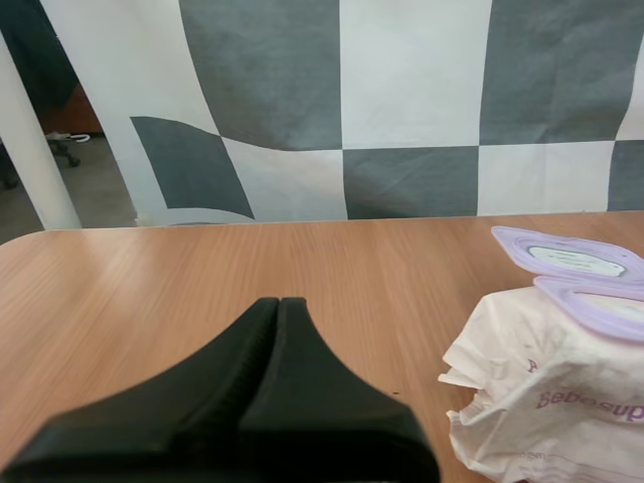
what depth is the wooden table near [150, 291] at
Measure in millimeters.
Approx. 354mm
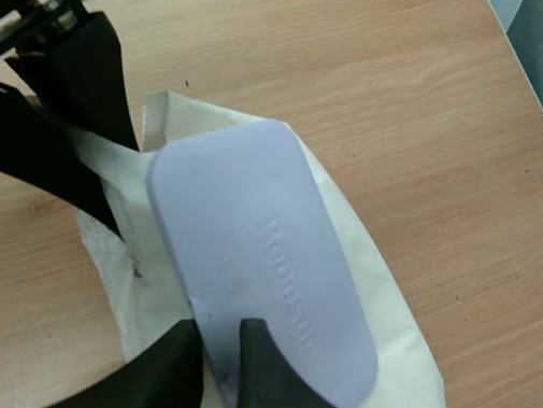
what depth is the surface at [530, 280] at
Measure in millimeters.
Approx. 252mm
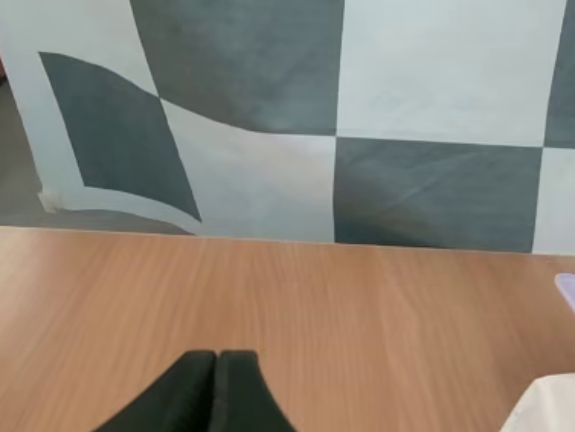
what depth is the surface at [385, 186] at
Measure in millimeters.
Approx. 450mm
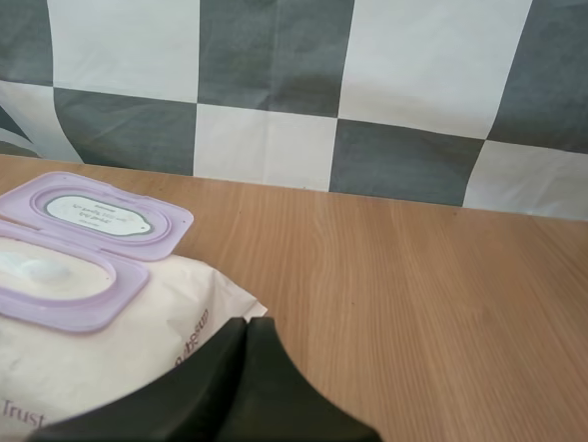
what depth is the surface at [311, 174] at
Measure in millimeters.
Approx. 441mm
